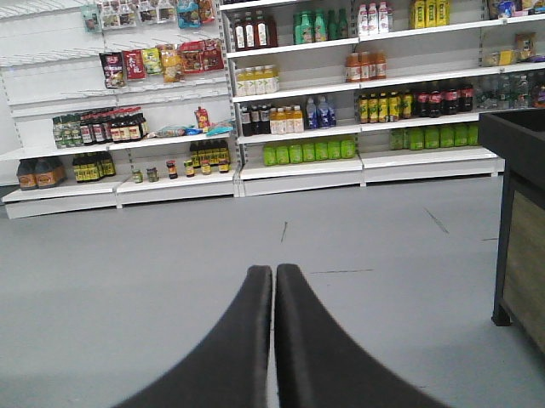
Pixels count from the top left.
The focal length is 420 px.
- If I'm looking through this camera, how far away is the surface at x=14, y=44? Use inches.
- 125.9 in
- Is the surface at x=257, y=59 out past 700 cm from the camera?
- no
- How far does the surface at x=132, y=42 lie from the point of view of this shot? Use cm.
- 315.5 cm
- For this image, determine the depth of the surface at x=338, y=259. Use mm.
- 2038 mm
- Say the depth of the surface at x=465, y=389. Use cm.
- 123.8 cm
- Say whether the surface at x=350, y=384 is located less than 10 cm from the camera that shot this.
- yes
